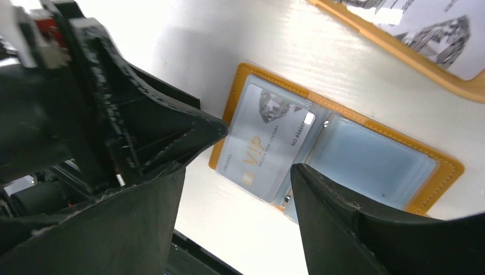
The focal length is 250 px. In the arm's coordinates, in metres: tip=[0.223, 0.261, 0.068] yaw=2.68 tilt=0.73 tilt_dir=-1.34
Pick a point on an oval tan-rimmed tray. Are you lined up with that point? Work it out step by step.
Oval tan-rimmed tray: at (400, 52)
Spot straight below the gripper: (268, 143)
Gap right in the picture ~ 0.075 m
Gap up in the picture ~ 0.067 m
Picture right, in the arm's axes = (cos(yaw), sin(yaw)) = (cos(2.68), sin(2.68)) = (-0.895, 0.445)
Picture up, in the arm's axes = (-sin(yaw), cos(yaw)) = (-0.445, -0.895)
Move = gap right * picture right + gap up * picture up = 0.075 * (-0.895, 0.445) + 0.067 * (-0.445, -0.895) = (-0.097, -0.027) m
New position = tip + move = (0.223, 0.261) + (-0.097, -0.027) = (0.126, 0.234) m
Length of the move = sqrt((-0.097)**2 + (-0.027)**2) = 0.101 m
Lined up (within 0.02 m)? 0.101 >= 0.02, so no
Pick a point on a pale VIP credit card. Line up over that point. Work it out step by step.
Pale VIP credit card: at (266, 146)
Spot straight below the gripper: (268, 143)
Gap right in the picture ~ -0.001 m
Gap up in the picture ~ -0.003 m
Picture right, in the arm's axes = (cos(yaw), sin(yaw)) = (cos(2.68), sin(2.68)) = (-0.895, 0.445)
Picture up, in the arm's axes = (-sin(yaw), cos(yaw)) = (-0.445, -0.895)
Move = gap right * picture right + gap up * picture up = -0.001 * (-0.895, 0.445) + (-0.003) * (-0.445, -0.895) = (0.002, 0.002) m
New position = tip + move = (0.223, 0.261) + (0.002, 0.002) = (0.225, 0.263) m
Length of the move = sqrt(0.002**2 + 0.002**2) = 0.003 m
Lined up already (within 0.02 m)? 0.003 < 0.02, so yes
